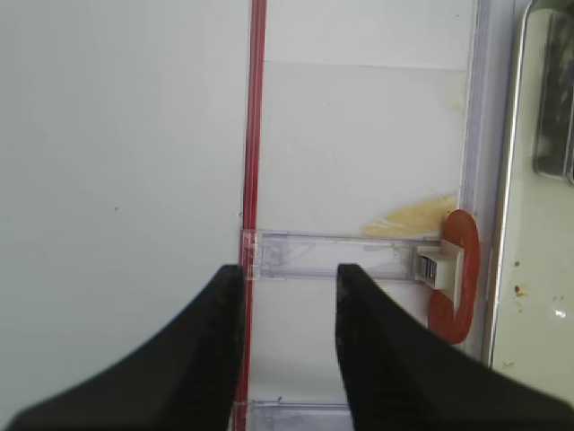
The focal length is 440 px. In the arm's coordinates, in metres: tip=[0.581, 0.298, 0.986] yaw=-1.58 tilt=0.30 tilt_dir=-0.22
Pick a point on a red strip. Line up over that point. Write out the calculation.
Red strip: pixel (252, 144)
Where the gripper would land: (268, 208)
Offset right in the picture ≈ -0.011 m
Offset up in the picture ≈ 0.048 m
Picture right, in the arm's axes = (cos(yaw), sin(yaw)) = (cos(-1.58), sin(-1.58)) = (-0.009, -1.000)
Picture up, in the arm's axes = (-sin(yaw), cos(yaw)) = (1.000, -0.009)
Move = offset right × picture right + offset up × picture up = -0.011 × (-0.009, -1.000) + 0.048 × (1.000, -0.009) = (0.048, 0.011) m
Target = tip + move = (0.581, 0.298) + (0.048, 0.011) = (0.629, 0.309) m
Length of the move = √(0.048² + 0.011²) = 0.049 m
Lined up to begin with (within 0.02 m)? 0.049 ≥ 0.02, so no
